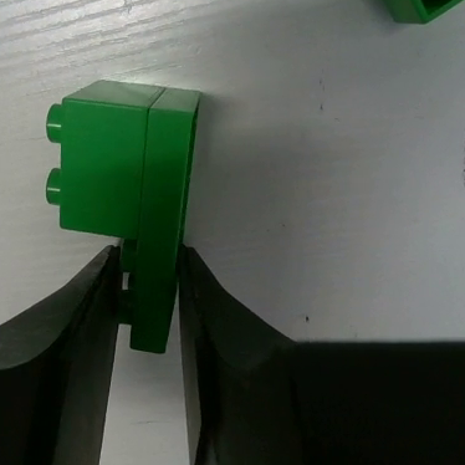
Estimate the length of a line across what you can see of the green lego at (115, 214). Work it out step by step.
Physical span ≈ 2.9 cm
Opposite edges: (60, 208), (182, 222)
Apparent span = sqrt((182 - 60)^2 + (222 - 208)^2) = 123 px
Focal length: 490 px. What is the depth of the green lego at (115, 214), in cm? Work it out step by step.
Depth = focal length * physical span / apparent span = 490 * 2.9 / 123 = 11.6 cm
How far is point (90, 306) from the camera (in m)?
0.100
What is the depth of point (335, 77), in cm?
12.8
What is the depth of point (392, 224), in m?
0.140
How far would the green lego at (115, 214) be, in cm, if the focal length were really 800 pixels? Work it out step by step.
Depth = focal length * physical span / apparent span = 800 * 2.9 / 123 = 18.9 cm
